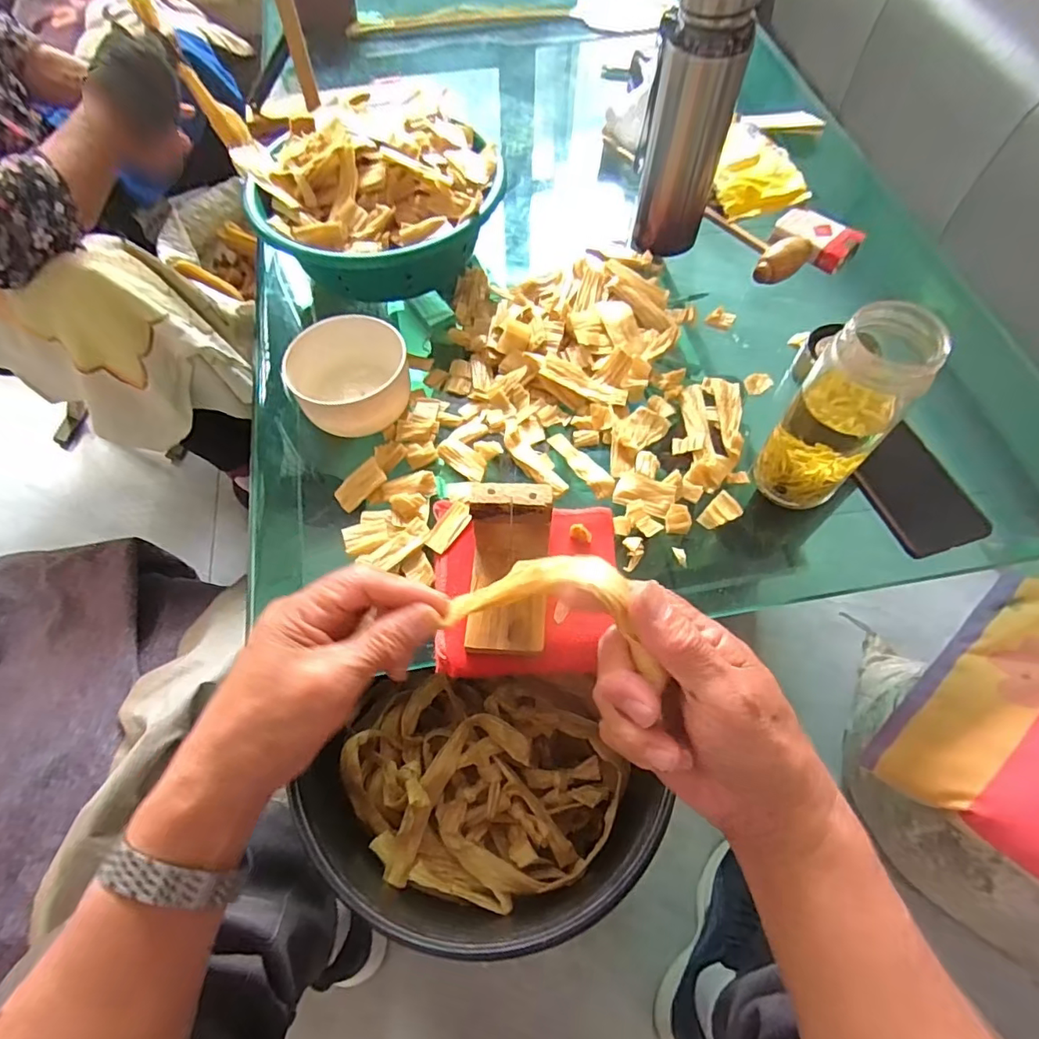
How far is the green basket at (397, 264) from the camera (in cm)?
55.4
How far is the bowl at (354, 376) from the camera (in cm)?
47.9
